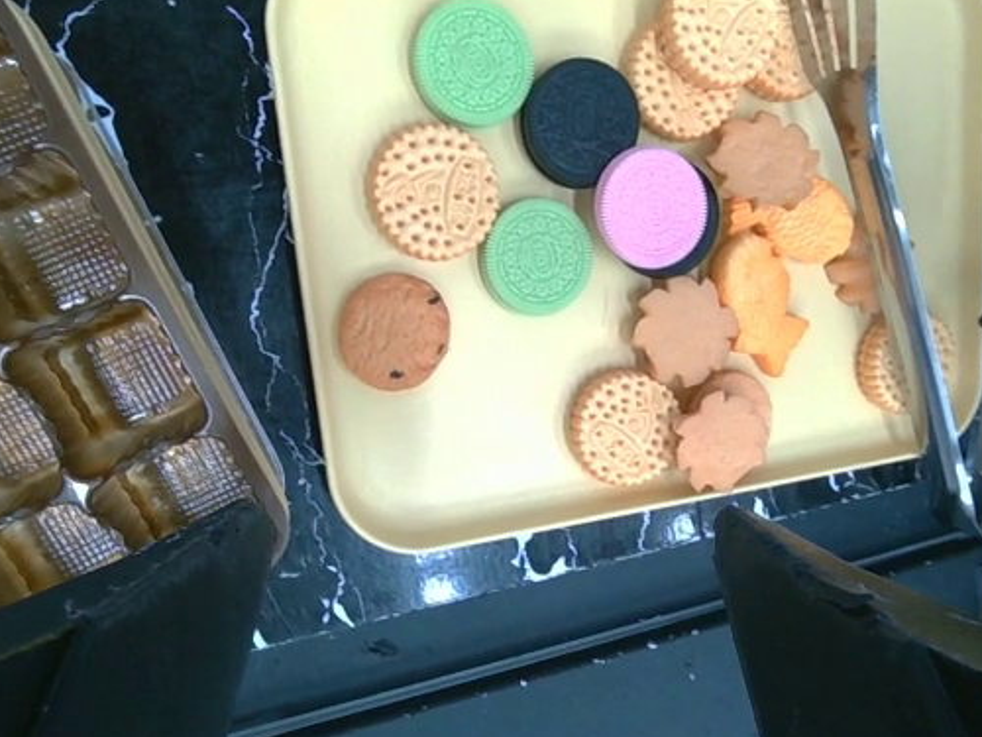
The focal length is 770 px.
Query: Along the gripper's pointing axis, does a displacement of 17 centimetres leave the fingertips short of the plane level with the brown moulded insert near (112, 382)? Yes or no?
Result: No.
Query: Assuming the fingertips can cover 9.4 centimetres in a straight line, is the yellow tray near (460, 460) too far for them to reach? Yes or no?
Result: Yes.
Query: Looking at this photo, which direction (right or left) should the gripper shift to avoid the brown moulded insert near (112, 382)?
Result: right
